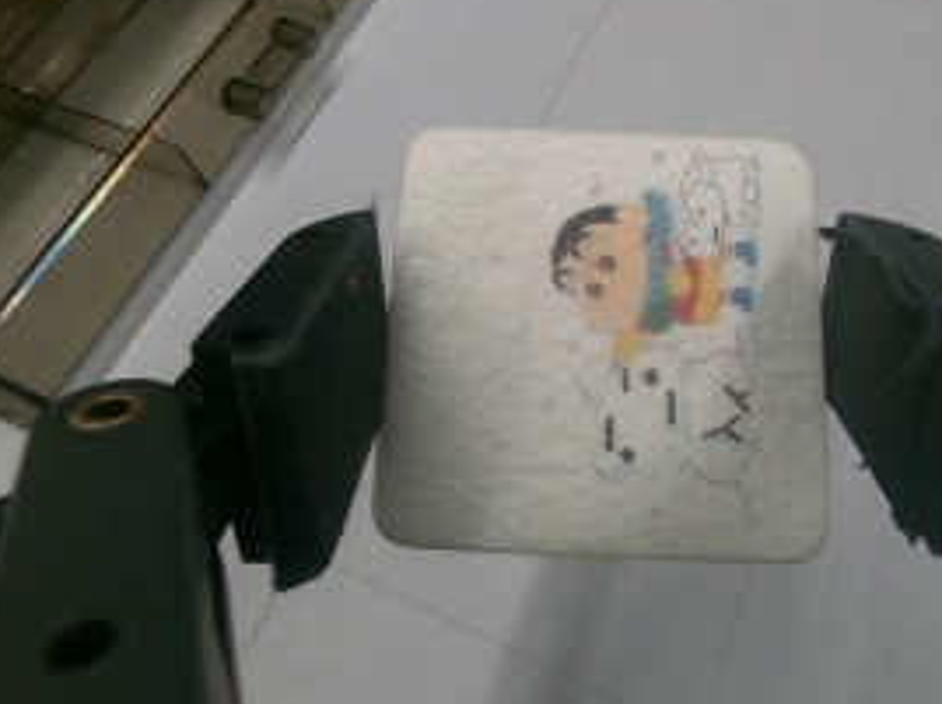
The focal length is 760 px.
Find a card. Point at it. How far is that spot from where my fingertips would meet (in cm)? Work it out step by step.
Where the fingertips would meet: at (587, 307), depth ~ 10.8 cm
Card: at (607, 418), depth ~ 9.5 cm
Ahead = object depth - fingertip depth = 9.5 - 10.8 = -1.3 cm
Right of the fingertips ~ 0.2 cm
Down from the fingertips ~ 1.4 cm
Straight-line distance = sqrt(ahead**2 + right**2 + down**2) = sqrt((-1.3)**2 + 0.2**2 + 1.4**2) = 1.9 cm
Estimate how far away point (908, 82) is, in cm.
21.6
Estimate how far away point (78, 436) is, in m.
0.068
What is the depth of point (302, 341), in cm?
7.5
